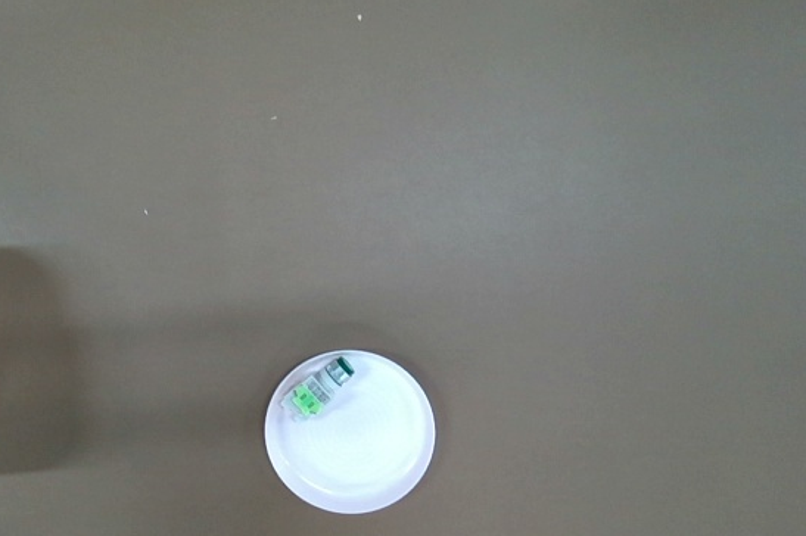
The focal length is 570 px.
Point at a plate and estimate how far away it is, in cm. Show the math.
Location: (352, 458)
Edge pixels: (265, 432), (433, 432)
Apparent size = 433 - 265 = 168 px
True size ~ 18.3 cm
Depth = focal length * true size / apparent size = 570 * 18.3 / 168 = 62.1 cm
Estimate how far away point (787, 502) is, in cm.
62.4
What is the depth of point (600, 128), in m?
0.570
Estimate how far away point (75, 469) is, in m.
0.661
